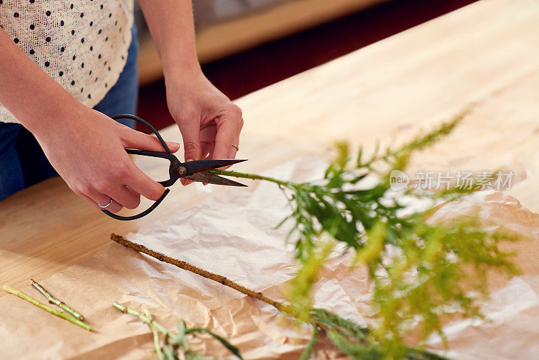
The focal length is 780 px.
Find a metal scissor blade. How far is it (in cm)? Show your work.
Pixel: (212, 179)
Opposite edges: (183, 176), (246, 185)
Size in pixels = √((246 − 183)² + (185 − 176)²) = 64 px
Physical size ≈ 7.1 cm
Depth = focal length × physical size ÷ size in pixels = 780 × 7.1 ÷ 64 = 86.5 cm
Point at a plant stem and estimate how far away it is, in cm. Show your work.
Pixel: (199, 272)
Opposite edges: (110, 235), (291, 309)
Size in pixels = √((291 − 110)² + (309 − 235)²) = 196 px
Physical size ≈ 21.3 cm
Depth = focal length × physical size ÷ size in pixels = 780 × 21.3 ÷ 196 = 84.8 cm
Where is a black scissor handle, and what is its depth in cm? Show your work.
Pixel: (145, 153)
Opposite edges: (141, 216), (148, 123)
Size in pixels = √((148 − 141)² + (216 − 123)²) = 93 px
Physical size ≈ 10.4 cm
Depth = focal length × physical size ÷ size in pixels = 780 × 10.4 ÷ 93 = 87.2 cm
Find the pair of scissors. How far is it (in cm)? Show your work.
Pixel: (176, 169)
Opposite edges: (125, 150), (246, 185)
Size in pixels = √((246 − 125)² + (185 − 150)²) = 126 px
Physical size ≈ 13.8 cm
Depth = focal length × physical size ÷ size in pixels = 780 × 13.8 ÷ 126 = 85.4 cm
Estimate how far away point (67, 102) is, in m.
0.800
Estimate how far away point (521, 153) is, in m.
1.016
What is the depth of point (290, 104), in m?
1.210
